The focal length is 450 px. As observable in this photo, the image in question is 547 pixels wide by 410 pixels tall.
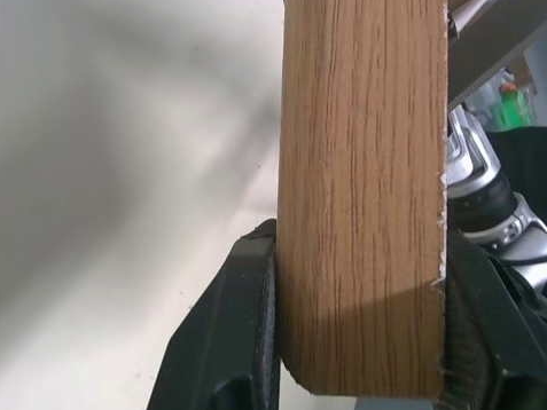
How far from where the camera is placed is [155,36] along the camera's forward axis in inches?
10.61

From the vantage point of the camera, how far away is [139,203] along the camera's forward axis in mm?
224

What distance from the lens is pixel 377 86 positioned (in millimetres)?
81

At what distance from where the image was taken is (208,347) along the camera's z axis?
0.065 m

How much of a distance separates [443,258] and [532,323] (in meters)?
0.017

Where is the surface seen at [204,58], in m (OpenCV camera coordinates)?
(-0.045, -0.097, 0.301)

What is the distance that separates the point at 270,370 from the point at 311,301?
0.013 metres

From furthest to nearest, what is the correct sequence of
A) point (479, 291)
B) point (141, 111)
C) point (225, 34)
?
point (225, 34) > point (141, 111) > point (479, 291)

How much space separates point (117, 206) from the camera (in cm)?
21.2

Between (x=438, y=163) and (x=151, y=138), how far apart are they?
193 mm

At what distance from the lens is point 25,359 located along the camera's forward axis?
0.524ft

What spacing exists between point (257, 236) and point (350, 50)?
0.041m

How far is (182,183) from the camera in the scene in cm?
25.2

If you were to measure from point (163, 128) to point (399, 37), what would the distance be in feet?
0.626

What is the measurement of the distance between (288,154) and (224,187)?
19.5 centimetres

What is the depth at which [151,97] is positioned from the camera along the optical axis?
0.829 feet

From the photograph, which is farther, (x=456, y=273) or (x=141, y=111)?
(x=141, y=111)

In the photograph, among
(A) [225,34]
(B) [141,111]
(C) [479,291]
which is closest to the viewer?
(C) [479,291]

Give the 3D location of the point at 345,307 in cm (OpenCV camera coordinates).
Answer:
(1.2, 1.7, 7.6)

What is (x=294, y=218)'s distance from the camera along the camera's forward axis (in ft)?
0.268

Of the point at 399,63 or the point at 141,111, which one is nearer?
the point at 399,63

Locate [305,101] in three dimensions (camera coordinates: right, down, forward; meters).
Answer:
(0.006, -0.019, 0.083)

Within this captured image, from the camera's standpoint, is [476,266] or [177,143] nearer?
[476,266]
